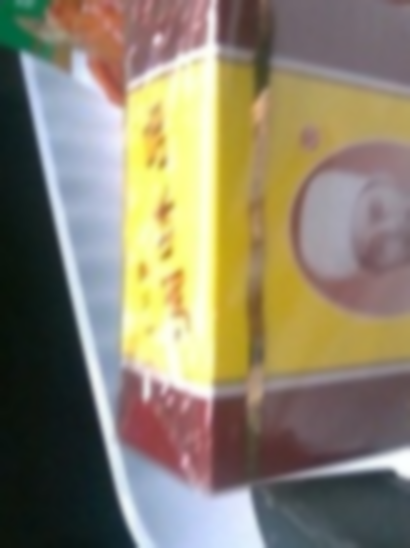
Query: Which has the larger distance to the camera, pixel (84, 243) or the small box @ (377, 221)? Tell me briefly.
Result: Probably pixel (84, 243).
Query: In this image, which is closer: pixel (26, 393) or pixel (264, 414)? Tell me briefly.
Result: Pixel (264, 414), it seems.
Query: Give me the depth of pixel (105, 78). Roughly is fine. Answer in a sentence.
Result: It's about 0.21 m away.
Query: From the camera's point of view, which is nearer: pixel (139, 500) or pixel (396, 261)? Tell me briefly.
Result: Closer: pixel (396, 261)
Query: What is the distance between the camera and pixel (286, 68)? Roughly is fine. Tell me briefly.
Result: Roughly 0.07 m from the viewpoint.
